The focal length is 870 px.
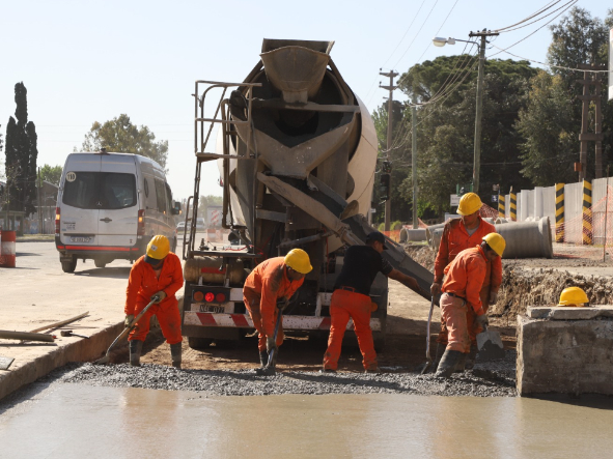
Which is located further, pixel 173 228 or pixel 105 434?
pixel 173 228

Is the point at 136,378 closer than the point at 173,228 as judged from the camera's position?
Yes

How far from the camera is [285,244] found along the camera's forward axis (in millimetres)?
9573

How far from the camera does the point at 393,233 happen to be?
45.4 m

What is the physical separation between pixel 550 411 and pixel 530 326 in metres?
0.78

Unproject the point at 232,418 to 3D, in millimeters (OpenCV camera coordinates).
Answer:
(-511, 1312, 6053)

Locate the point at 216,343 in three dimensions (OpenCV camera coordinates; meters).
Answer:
(-1.09, 1.38, 10.58)

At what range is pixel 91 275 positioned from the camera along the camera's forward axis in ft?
66.7

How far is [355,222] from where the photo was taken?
955 cm

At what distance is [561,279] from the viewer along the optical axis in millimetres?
13227

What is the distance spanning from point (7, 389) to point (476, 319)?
4.10 metres

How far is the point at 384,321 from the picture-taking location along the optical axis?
927 cm

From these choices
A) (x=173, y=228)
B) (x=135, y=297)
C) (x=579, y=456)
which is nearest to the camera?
(x=579, y=456)

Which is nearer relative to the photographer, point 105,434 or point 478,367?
point 105,434

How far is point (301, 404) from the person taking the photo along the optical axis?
259 inches

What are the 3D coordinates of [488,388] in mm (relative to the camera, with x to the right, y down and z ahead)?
(1552, 1357, 7383)

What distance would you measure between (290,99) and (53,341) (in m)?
3.54

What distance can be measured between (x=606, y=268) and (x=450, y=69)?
1932 inches

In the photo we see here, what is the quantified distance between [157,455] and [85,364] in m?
3.38

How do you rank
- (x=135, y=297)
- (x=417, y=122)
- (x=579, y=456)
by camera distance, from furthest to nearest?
(x=417, y=122) > (x=135, y=297) > (x=579, y=456)

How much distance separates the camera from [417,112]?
63694 mm

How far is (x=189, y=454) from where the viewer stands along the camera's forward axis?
16.6 ft

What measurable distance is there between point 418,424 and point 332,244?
4.37 meters
